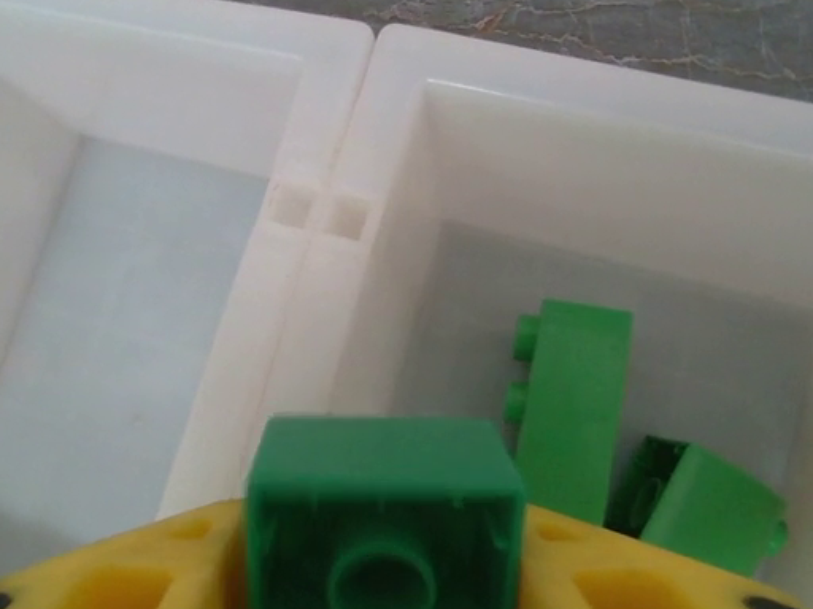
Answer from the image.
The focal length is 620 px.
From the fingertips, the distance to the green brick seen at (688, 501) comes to 3 inches.
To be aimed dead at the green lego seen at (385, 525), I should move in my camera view up.
